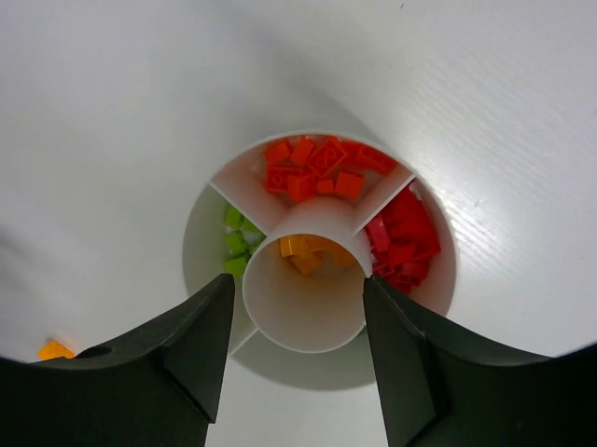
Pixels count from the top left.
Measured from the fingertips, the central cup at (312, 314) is 64mm away.
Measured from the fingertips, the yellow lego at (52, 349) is 326mm away.
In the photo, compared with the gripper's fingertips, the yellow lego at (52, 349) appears lower.
